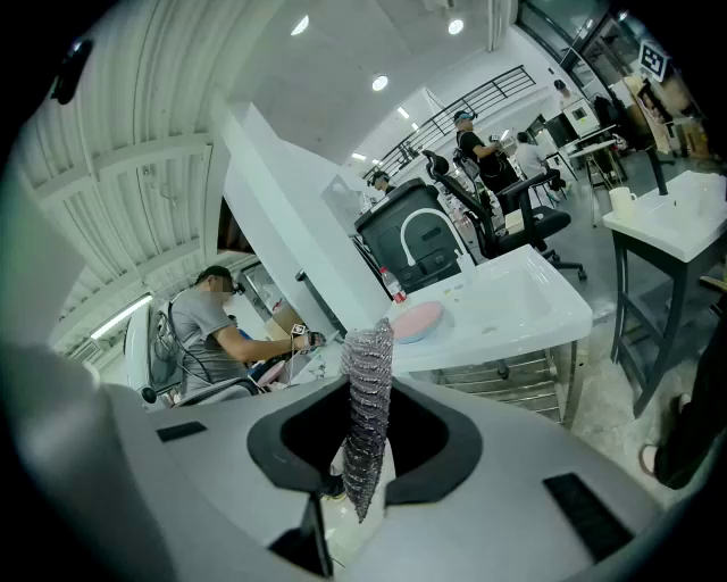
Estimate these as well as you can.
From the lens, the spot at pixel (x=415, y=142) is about 4.87 meters away.
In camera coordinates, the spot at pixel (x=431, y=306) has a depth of 0.70 meters.
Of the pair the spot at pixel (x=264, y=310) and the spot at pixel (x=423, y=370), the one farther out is the spot at pixel (x=264, y=310).
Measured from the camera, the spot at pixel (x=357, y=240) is 1.51 meters away.
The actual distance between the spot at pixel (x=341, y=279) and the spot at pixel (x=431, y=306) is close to 0.43 meters.
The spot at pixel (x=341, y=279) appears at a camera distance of 0.82 meters.
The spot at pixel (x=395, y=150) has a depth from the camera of 5.33 meters.
